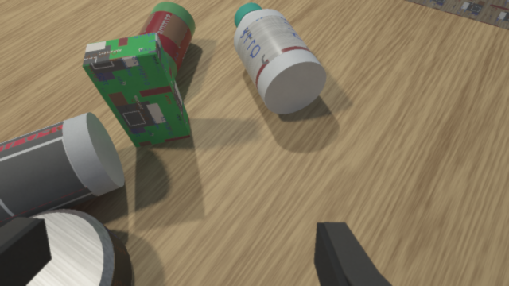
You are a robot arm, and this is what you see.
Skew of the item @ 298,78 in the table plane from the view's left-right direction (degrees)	69°
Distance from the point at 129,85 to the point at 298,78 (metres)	0.12 metres
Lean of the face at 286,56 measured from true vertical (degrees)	83°
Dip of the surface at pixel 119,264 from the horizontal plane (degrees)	90°
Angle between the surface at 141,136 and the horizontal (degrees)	90°
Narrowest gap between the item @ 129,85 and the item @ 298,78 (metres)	0.06 metres
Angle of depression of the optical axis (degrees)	54°
